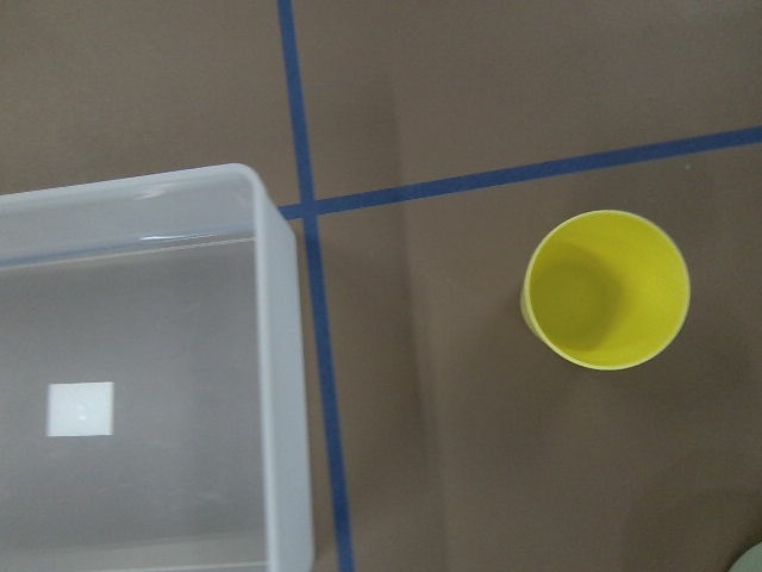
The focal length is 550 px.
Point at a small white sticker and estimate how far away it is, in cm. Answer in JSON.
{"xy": [80, 408], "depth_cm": 36.5}
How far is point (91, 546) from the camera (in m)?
0.357
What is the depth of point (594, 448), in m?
0.336
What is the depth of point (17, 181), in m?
0.384
